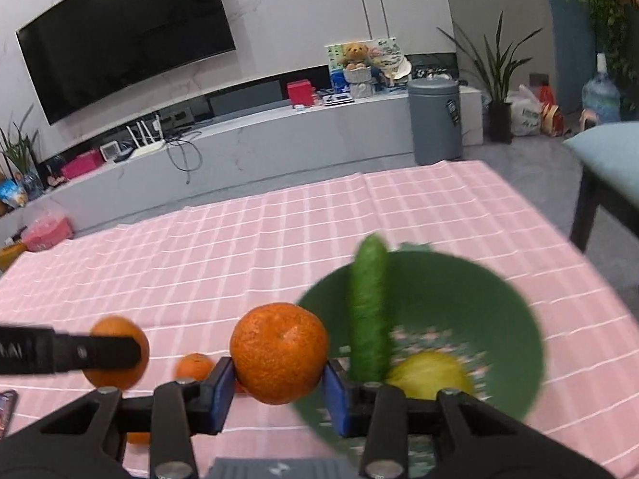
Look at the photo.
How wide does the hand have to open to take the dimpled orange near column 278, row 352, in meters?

Approx. 0.038 m

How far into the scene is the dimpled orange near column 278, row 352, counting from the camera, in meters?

Approx. 0.130 m

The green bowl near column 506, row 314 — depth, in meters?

Approx. 0.246 m

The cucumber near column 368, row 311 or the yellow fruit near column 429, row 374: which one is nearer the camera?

The yellow fruit

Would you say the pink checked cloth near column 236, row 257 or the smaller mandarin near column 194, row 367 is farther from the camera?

The pink checked cloth

